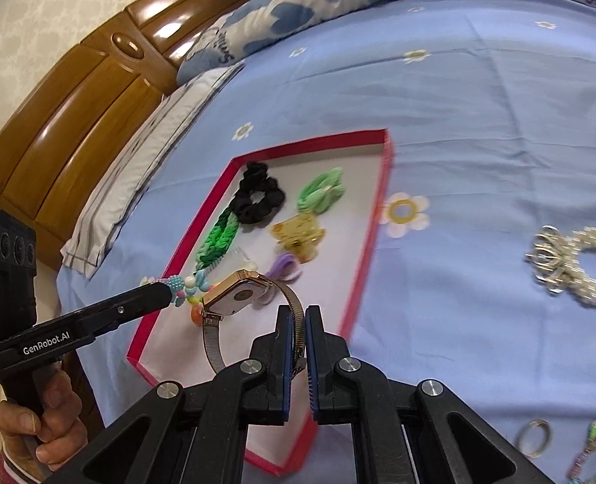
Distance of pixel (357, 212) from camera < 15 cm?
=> No
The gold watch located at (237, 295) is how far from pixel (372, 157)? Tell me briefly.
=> approx 19.3 cm
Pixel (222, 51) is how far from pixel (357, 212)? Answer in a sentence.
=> It comes to 87.2 cm.
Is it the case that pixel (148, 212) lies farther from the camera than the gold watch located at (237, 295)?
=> Yes
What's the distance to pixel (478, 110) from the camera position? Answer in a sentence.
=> It's 21.2 cm away.
